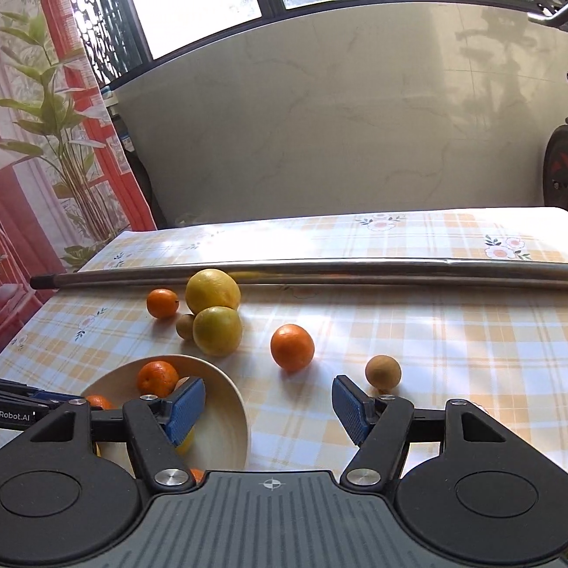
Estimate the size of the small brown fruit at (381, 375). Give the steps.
Physical span ≈ 2.6 cm
Endpoints: (371, 386), (397, 360)
Span in pixels = √((397 - 371)² + (386 - 360)²) = 37 px
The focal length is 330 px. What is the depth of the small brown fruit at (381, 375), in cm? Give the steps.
Distance from the camera = focal length × physical span / span in pixels = 330 × 2.6 / 37 = 23.2 cm
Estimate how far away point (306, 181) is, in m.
1.445
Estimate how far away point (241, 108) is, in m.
1.298
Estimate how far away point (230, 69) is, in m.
1.181
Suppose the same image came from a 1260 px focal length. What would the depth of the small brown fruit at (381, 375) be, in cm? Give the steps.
Distance from the camera = focal length × physical span / span in pixels = 1260 × 2.6 / 37 = 88.5 cm
